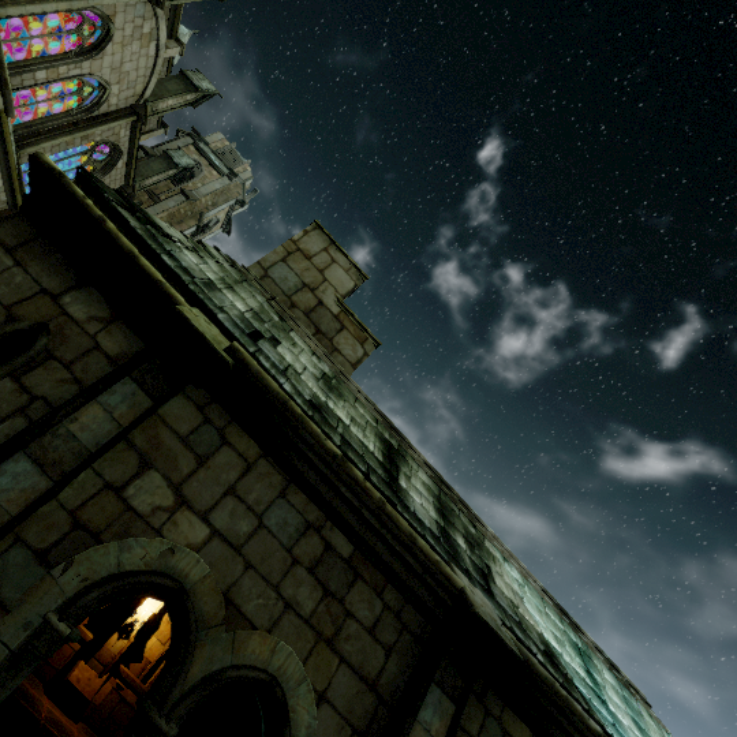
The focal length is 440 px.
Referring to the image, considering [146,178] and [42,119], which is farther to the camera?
[146,178]

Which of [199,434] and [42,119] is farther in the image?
[42,119]

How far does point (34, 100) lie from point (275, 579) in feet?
79.6

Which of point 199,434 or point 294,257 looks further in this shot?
point 294,257

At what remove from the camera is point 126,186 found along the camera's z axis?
2484 cm

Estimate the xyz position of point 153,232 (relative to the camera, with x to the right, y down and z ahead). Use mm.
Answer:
(-2312, -1460, 4477)

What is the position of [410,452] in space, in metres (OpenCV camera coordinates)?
(0.57, 1.18, 6.34)

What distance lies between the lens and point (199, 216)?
103 feet

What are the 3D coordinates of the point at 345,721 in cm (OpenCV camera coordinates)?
(-20, 280, 366)

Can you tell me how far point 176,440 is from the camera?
142 inches

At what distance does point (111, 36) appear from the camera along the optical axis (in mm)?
16192

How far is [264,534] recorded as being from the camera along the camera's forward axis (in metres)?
3.76

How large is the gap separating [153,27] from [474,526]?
22763 millimetres

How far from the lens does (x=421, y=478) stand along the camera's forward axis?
610 centimetres

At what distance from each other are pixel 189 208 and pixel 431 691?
33.6 meters

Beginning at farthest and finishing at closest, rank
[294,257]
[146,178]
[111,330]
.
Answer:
[146,178]
[294,257]
[111,330]

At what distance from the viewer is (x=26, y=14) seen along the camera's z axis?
1322 cm

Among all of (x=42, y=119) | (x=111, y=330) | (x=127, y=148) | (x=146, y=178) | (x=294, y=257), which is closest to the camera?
(x=111, y=330)

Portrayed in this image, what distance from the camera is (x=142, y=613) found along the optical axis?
12295 mm

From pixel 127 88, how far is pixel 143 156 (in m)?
11.5

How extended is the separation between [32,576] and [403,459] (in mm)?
4152

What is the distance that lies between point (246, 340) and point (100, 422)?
1.55 m

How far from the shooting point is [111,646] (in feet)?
38.9
